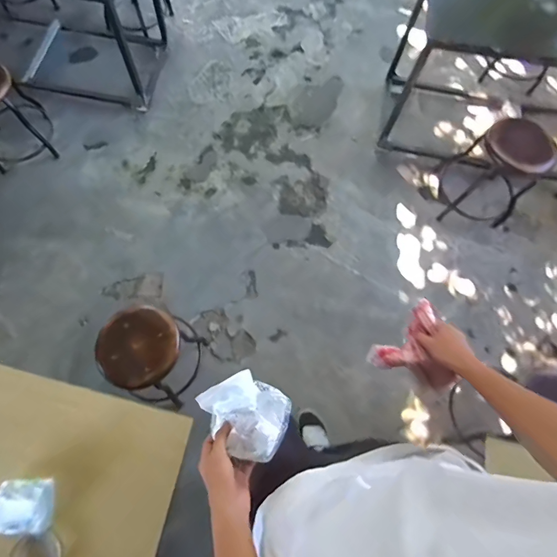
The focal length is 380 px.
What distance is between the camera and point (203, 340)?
1457 millimetres

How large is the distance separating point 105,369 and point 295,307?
769 millimetres

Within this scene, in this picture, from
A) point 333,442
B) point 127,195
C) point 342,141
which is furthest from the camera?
point 342,141

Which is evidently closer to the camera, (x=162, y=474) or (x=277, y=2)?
(x=162, y=474)

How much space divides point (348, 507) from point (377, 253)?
1288 millimetres

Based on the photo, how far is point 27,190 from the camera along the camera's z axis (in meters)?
1.580

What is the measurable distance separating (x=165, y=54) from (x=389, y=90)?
1.155 meters

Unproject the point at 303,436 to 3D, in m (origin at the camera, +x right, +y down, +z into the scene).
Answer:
(0.082, 0.544, 1.356)

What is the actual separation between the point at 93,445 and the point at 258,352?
69.4 cm

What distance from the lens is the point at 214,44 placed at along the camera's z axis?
190.6cm

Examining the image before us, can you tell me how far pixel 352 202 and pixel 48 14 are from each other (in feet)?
6.191

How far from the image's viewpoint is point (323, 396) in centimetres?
145.7

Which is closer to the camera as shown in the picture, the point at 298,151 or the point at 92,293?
the point at 92,293

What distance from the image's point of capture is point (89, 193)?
1598mm

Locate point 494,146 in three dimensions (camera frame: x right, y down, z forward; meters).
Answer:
(0.782, -0.486, 1.414)

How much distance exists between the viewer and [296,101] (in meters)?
1.834

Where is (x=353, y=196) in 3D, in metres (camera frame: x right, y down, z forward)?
(0.326, -0.365, 1.675)

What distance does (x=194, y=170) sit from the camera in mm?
1696

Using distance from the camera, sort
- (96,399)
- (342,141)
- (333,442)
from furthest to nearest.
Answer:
(342,141)
(333,442)
(96,399)

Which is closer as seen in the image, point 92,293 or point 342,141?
point 92,293

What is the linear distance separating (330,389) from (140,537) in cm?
77.9

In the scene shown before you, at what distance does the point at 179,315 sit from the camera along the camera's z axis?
58.72 inches

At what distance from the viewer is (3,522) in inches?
30.30
